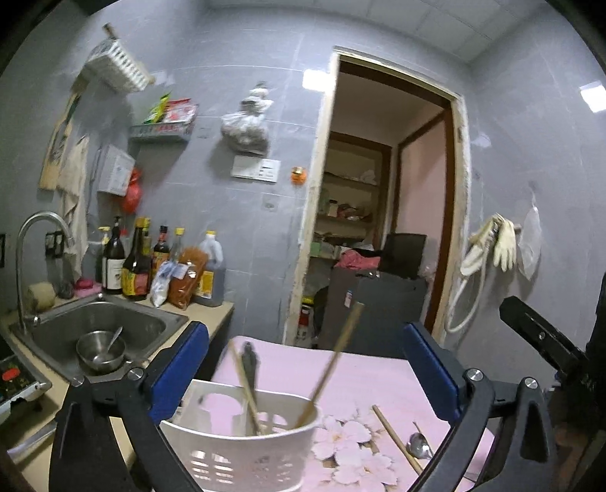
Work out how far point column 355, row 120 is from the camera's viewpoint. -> 206.7 centimeters
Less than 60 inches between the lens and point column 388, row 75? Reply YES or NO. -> YES
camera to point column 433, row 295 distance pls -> 103.8 centimeters
